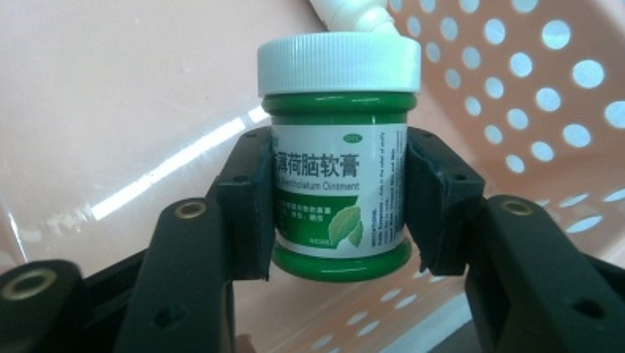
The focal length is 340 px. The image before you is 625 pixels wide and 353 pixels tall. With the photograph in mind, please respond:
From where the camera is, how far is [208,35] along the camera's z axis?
0.169 m

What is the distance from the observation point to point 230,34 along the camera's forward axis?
6.68 inches

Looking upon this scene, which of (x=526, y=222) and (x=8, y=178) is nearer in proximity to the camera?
(x=526, y=222)

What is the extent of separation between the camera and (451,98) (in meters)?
0.154

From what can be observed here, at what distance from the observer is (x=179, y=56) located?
165 mm

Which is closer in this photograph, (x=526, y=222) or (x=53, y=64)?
(x=526, y=222)

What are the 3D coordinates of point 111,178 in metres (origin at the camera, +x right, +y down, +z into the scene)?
(-0.087, 0.001, 0.150)

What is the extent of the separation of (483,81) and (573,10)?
0.041 metres

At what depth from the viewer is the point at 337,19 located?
154 mm

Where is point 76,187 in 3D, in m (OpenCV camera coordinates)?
(-0.101, 0.005, 0.148)

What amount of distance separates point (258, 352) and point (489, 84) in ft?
0.458

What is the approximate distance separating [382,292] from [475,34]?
0.104 m

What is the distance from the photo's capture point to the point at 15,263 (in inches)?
5.51

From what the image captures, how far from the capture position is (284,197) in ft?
0.301

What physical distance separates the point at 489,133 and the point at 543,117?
27mm

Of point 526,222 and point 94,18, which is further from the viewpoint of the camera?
point 94,18

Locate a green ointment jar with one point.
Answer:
(339, 168)

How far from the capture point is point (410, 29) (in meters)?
0.156
